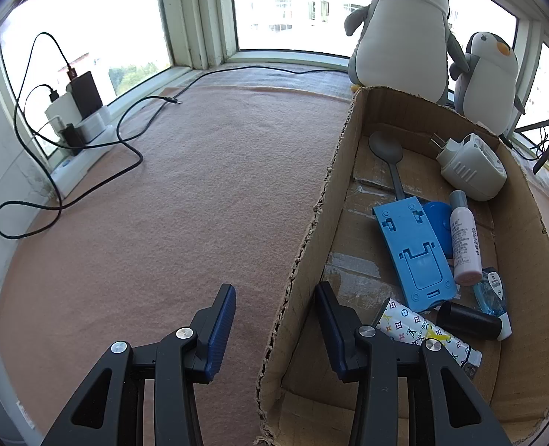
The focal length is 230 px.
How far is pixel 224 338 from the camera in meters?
0.089

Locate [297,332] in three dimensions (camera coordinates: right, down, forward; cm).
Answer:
(1.1, 5.2, 9.9)

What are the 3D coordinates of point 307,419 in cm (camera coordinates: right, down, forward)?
(1.6, 9.9, 8.3)

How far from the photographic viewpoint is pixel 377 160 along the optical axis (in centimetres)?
19.1

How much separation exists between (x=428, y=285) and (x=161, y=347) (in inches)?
5.47

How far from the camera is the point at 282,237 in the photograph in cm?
15.5

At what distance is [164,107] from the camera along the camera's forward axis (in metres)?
0.307

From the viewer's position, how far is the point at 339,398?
8.9cm

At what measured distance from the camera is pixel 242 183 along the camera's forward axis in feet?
0.615

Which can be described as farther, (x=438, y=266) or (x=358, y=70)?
(x=358, y=70)

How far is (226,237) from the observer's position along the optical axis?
157 millimetres

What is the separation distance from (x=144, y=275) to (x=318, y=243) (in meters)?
0.122

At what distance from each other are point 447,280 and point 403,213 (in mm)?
54

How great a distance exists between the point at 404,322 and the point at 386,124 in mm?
194

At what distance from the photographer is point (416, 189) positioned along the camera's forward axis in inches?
6.66

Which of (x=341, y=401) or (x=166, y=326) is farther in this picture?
(x=166, y=326)

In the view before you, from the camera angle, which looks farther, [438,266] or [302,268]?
[438,266]
